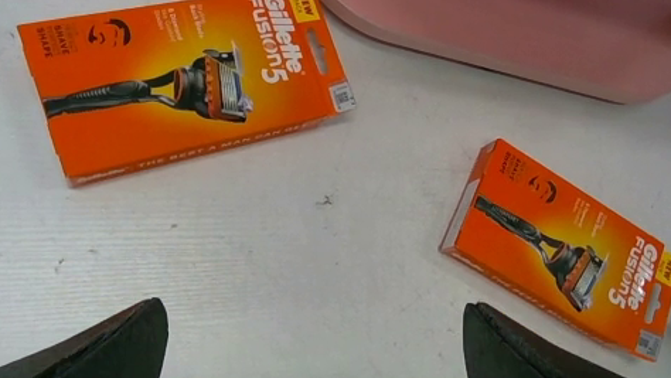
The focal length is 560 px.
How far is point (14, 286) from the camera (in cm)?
33.1
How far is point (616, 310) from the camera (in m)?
0.437
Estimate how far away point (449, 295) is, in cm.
42.1
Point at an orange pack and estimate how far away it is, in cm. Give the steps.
Location: (155, 85)
Opposite edges: (44, 106), (332, 39)
Size in the image = sqrt((332 - 44)**2 + (106 - 39)**2) = 296 px
Actual size ~ 19.7 cm
Depth = focal length * actual size / size in the image = 560 * 19.7 / 296 = 37.3 cm
